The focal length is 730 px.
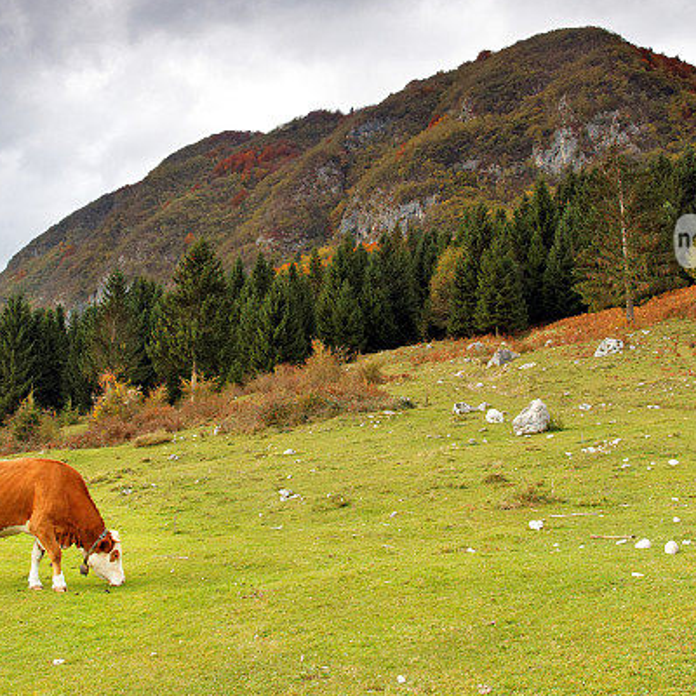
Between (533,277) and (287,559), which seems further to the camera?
(533,277)

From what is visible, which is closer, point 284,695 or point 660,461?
point 284,695

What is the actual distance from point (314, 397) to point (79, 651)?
23915 millimetres

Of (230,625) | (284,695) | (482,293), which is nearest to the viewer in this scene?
(284,695)

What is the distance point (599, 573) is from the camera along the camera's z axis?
9.94 meters

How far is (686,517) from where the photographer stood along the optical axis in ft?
42.4

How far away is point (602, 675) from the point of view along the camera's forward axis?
681 cm

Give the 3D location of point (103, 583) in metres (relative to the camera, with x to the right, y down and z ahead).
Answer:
(-3.87, 3.64, 12.40)

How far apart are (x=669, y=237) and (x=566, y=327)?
76.7 feet

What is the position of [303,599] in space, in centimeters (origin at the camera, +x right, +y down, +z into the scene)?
(-57, 322, 1025)

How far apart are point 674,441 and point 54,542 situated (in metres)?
15.1

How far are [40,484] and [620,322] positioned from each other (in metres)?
43.6

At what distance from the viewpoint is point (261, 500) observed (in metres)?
19.5

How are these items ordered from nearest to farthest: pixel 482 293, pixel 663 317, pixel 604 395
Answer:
pixel 604 395
pixel 663 317
pixel 482 293

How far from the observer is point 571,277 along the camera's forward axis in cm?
7570

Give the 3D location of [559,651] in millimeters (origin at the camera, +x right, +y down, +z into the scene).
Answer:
(2053, 2858, 7512)

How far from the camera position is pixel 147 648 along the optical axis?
9.11m

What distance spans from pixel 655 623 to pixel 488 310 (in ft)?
219

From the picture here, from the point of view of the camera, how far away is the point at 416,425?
89.5 ft

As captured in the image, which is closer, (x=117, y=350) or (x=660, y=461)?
(x=660, y=461)

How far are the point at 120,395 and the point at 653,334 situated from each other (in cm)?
3664

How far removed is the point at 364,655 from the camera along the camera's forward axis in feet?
26.5

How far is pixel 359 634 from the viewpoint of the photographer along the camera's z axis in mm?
8672
